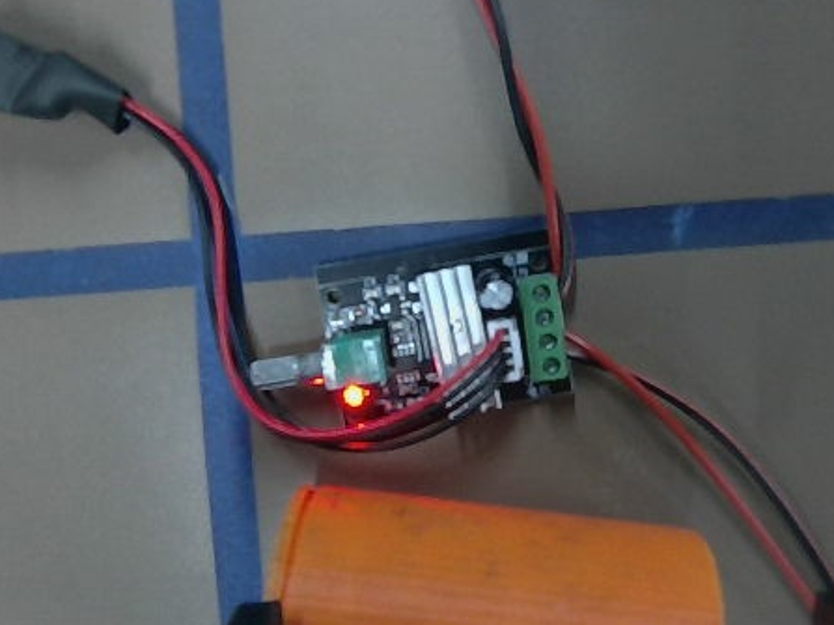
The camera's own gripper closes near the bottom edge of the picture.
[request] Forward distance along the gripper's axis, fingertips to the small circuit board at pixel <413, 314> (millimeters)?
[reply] 29 mm.
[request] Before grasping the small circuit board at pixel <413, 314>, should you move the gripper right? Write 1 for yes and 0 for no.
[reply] 0
